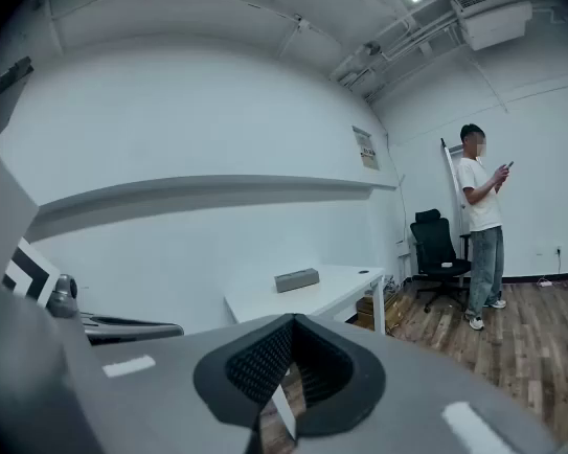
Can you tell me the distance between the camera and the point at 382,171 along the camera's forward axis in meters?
1.877

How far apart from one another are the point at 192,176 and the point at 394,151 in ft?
8.910

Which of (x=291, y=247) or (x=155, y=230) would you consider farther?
(x=291, y=247)

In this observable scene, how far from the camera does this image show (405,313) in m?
1.296

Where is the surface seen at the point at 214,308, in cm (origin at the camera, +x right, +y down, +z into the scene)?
(-45.6, 51.6, 92.1)

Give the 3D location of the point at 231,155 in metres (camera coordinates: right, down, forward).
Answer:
(-0.338, -0.458, 0.963)

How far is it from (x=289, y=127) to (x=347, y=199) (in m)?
0.952

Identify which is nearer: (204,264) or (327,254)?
(204,264)

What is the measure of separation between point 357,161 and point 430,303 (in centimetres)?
182.8

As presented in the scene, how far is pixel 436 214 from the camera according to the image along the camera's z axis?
62.40 inches

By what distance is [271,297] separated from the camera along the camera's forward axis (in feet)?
2.530

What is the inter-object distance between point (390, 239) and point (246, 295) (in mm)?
1931

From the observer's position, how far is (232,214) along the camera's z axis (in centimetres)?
107.2

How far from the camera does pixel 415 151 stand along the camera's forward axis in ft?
5.798

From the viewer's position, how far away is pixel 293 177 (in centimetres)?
119.0

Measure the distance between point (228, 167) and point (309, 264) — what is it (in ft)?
3.100

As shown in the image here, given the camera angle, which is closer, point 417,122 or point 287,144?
point 287,144

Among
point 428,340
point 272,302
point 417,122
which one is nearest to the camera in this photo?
point 272,302

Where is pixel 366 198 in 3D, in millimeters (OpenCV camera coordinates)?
(1035, -377, 1833)

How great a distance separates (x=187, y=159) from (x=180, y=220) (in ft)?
1.203

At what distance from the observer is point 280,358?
0.084 meters

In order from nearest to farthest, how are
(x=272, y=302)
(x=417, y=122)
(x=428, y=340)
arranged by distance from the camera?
(x=272, y=302), (x=428, y=340), (x=417, y=122)

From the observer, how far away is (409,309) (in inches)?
52.54
